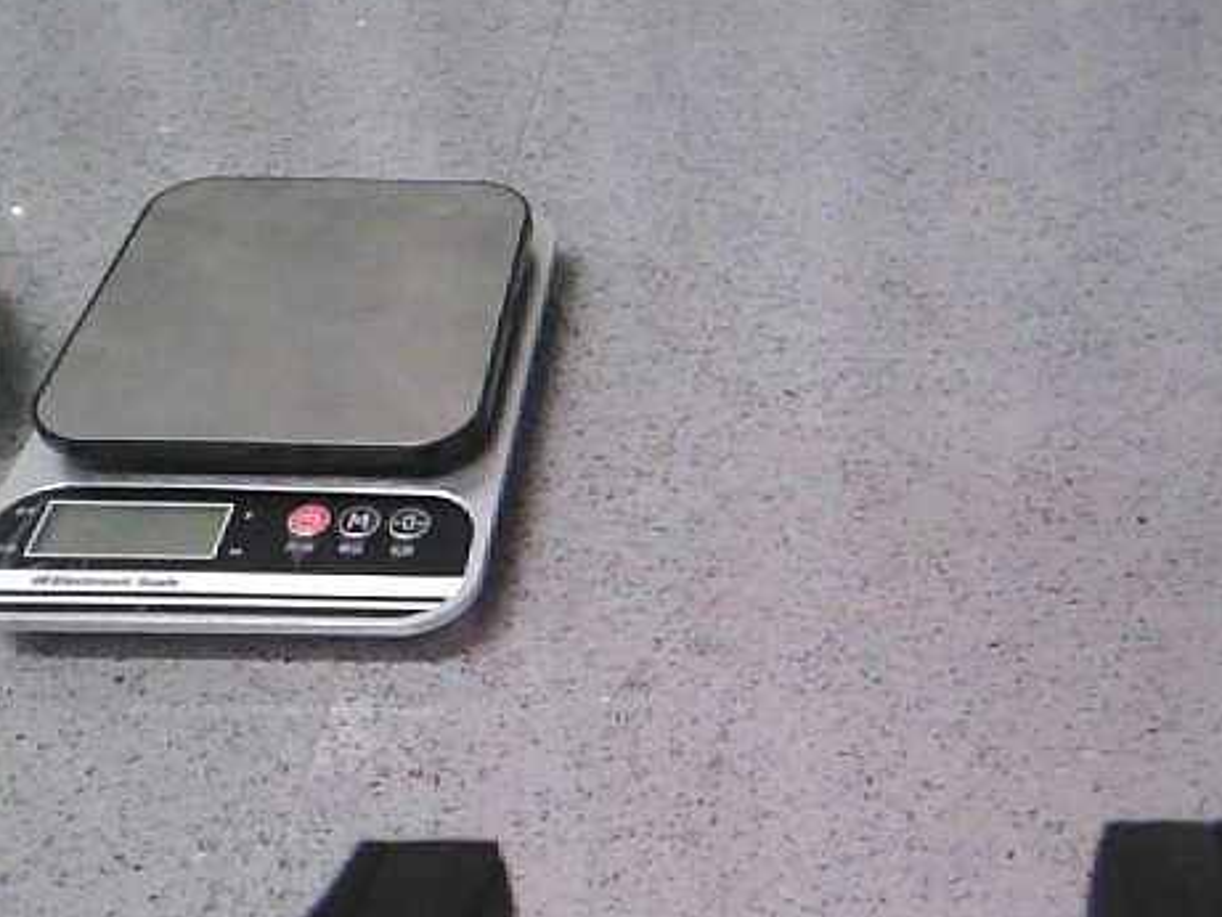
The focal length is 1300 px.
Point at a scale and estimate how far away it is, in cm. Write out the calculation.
Position in the image: (282, 401)
Opposite edges: (37, 401), (519, 413)
Size in the image = √((519 - 37)² + (413 - 401)²) = 482 px
Physical size ≈ 14.2 cm
Depth = focal length × physical size / size in the image = 1300 × 14.2 / 482 = 38.3 cm
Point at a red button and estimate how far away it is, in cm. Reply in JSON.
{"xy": [311, 520], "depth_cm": 38.3}
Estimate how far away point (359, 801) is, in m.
0.34
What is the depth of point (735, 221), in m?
0.53
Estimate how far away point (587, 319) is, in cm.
48.5
